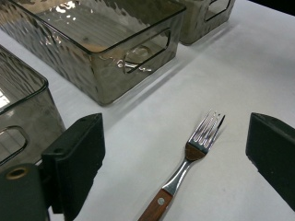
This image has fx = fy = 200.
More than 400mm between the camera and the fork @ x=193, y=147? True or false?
false
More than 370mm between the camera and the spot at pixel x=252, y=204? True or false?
false
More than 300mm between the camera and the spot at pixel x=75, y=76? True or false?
false
